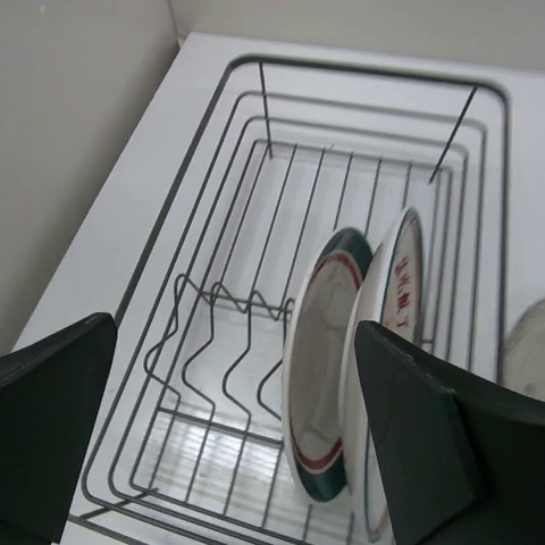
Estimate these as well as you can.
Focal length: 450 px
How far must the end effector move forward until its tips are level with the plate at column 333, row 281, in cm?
Approximately 10 centimetres.

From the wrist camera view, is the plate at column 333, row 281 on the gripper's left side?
no

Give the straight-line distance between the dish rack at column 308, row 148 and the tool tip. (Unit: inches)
Approximately 16 inches.

